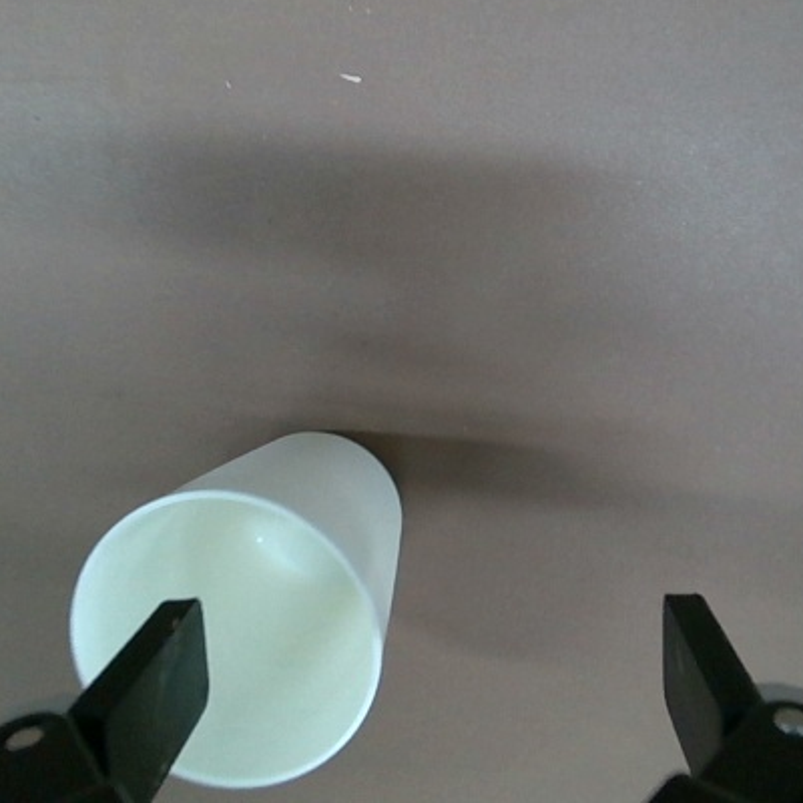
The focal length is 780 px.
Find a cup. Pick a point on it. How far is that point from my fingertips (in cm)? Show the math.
Where the fingertips would meet: at (433, 607), depth ≈ 16.4 cm
Cup: at (282, 541), depth ≈ 26.1 cm
Ahead = object depth − fingertip depth = 26.1 − 16.4 = 9.7 cm
Right of the fingertips ≈ -5.7 cm
Down from the fingertips ≈ 1.3 cm
Total distance = √(ahead² + right² + down²) = √(9.7² + (-5.7)² + 1.3²) = 11.3 cm
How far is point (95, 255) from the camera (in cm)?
25.3
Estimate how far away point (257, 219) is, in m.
0.246
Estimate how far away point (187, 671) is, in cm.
14.0
